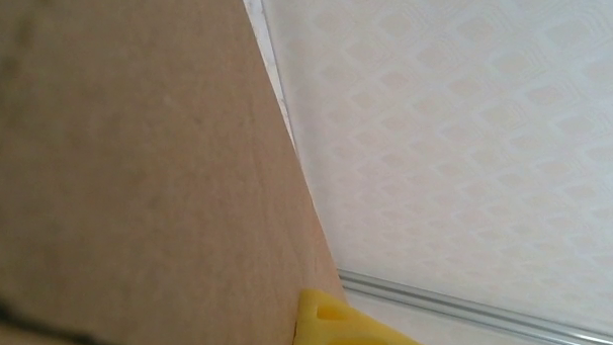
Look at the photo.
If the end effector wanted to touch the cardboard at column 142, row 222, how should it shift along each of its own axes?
Looks like 1 in left, 2 in up and 1 in back.
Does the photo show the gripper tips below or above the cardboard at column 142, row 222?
The gripper tips appear below the cardboard at column 142, row 222 in the photo.
